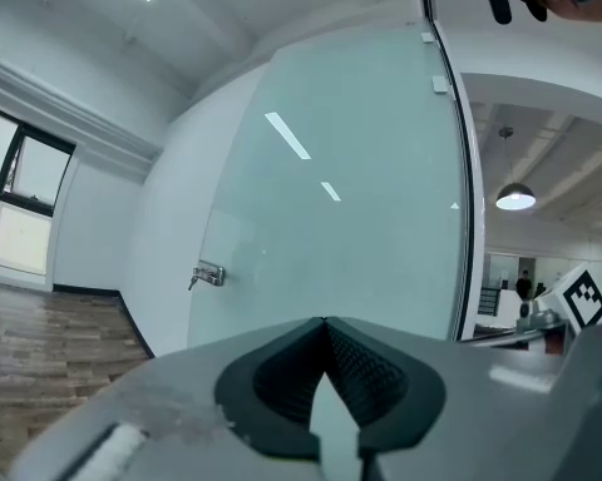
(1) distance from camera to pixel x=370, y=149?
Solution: 479mm
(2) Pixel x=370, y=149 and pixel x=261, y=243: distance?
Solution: 447mm
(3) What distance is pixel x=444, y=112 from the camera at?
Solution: 379mm
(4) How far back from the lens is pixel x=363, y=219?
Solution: 467mm
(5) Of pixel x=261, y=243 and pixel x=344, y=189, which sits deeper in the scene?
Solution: Pixel x=261, y=243
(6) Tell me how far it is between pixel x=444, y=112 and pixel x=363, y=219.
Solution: 408mm
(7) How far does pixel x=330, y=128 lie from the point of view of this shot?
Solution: 556mm
